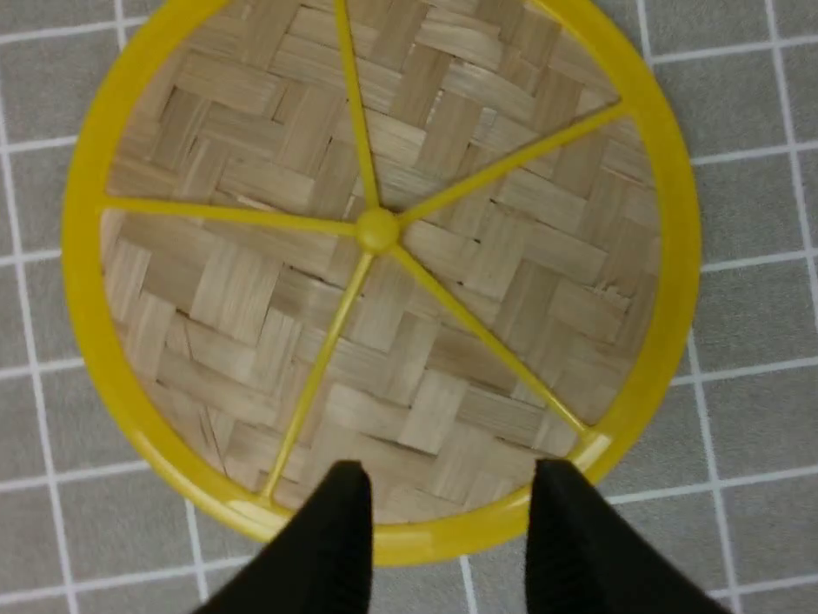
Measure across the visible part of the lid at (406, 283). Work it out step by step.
Real size ≈ 21.0 cm
Edge pixels: (67, 283), (699, 283)
Size in pixels = 699 - 67 = 632 px
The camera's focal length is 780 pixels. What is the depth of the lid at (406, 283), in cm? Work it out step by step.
Distance = focal length · real size / size in pixels = 780 · 21.0 / 632 = 25.9 cm
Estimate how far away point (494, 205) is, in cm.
25.1
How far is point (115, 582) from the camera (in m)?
0.28
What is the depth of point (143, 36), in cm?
26.6
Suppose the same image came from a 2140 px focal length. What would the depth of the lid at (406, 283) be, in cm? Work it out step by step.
Distance = focal length · real size / size in pixels = 2140 · 21.0 / 632 = 71.1 cm
